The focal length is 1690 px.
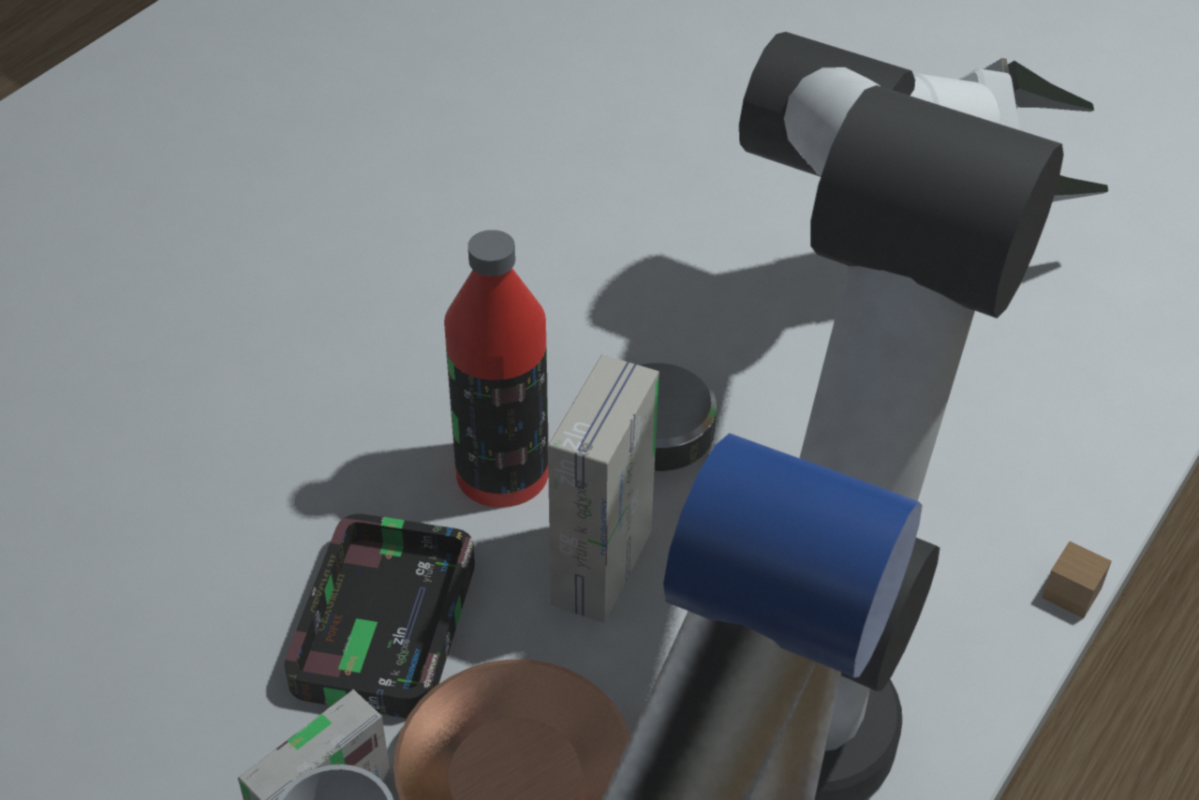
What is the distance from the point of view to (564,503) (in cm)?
106.4

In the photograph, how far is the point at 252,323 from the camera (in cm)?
133.6

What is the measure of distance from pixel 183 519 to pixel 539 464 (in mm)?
255

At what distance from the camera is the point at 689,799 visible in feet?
2.47

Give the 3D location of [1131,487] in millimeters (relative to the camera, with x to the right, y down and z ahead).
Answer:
(385, 63, 1225)

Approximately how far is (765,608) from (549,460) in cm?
36.1

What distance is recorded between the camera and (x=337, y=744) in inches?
38.76

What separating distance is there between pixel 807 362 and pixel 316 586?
1.393ft

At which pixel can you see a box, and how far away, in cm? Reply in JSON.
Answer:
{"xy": [601, 486], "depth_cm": 103.7}

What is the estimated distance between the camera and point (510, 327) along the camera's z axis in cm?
109.4

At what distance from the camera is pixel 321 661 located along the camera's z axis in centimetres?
111.0

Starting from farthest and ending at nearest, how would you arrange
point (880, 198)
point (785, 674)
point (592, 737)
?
point (592, 737), point (880, 198), point (785, 674)

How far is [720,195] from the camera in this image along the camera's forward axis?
1.45 meters

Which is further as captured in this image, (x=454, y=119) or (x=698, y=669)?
(x=454, y=119)

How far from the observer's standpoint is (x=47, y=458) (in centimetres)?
123.5

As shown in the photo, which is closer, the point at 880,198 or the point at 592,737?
the point at 880,198

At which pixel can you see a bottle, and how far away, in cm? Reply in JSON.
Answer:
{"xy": [497, 378], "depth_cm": 111.3}

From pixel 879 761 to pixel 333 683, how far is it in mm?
344

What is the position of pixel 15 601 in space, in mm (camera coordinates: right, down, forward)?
(-395, 137, 1145)
